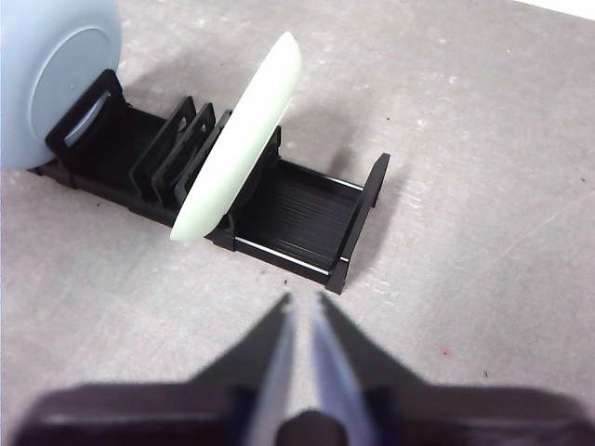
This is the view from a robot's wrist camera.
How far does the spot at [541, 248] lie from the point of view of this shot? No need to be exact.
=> around 43 centimetres
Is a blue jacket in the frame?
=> no
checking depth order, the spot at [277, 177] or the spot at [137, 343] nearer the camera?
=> the spot at [137, 343]
